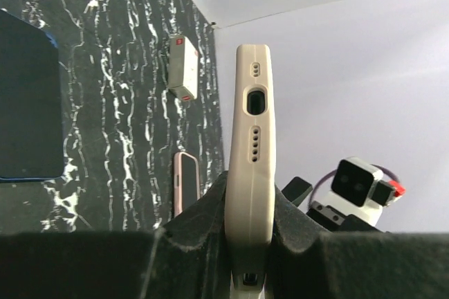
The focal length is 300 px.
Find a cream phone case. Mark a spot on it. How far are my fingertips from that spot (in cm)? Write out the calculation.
Where the fingertips would meet: at (246, 180), depth ≈ 14.9 cm
Cream phone case: at (249, 207), depth ≈ 8.4 cm
Ahead = object depth − fingertip depth = 8.4 − 14.9 = -6.5 cm
Right of the fingertips ≈ 0.2 cm
Down from the fingertips ≈ 0.0 cm
Total distance = √(ahead² + right² + down²) = √((-6.5)² + 0.2² + 0.0²) = 6.5 cm
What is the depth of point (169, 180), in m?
0.50
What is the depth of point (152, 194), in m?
0.45
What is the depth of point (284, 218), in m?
0.09
